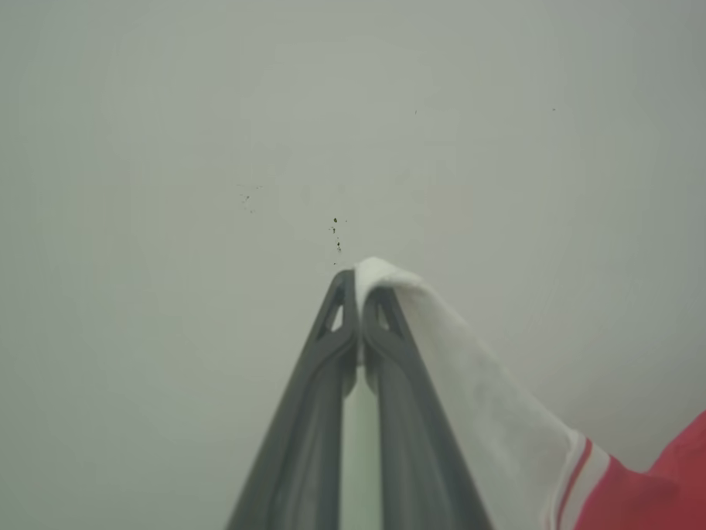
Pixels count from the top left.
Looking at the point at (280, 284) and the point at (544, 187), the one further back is the point at (544, 187).
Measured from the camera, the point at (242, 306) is 378mm away.
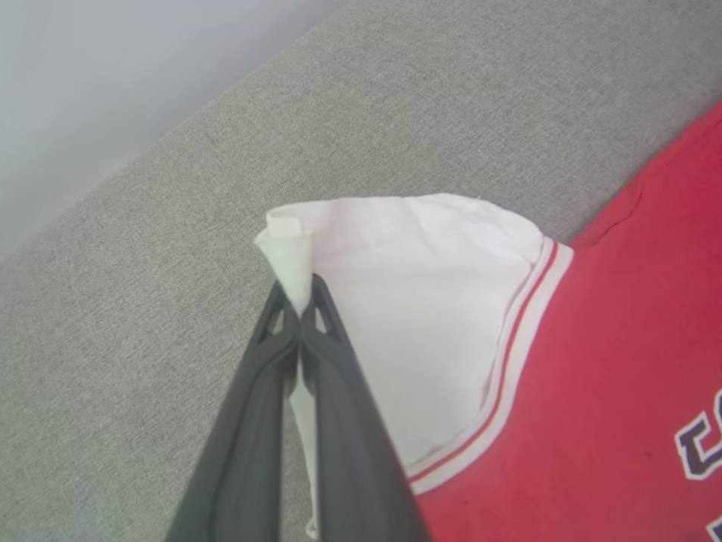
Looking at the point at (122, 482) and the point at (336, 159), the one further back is the point at (336, 159).
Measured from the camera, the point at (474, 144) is 221mm away.
